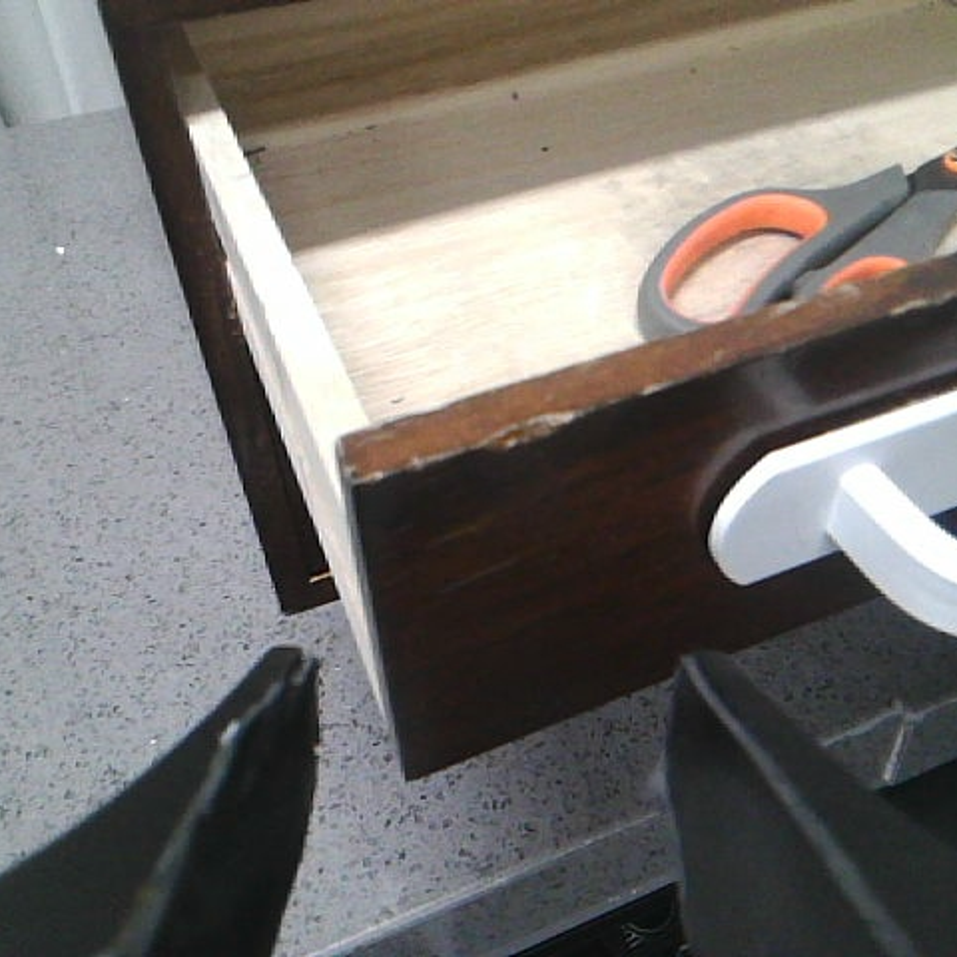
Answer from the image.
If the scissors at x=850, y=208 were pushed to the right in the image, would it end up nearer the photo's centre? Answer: no
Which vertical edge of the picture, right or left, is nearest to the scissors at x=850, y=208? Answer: right
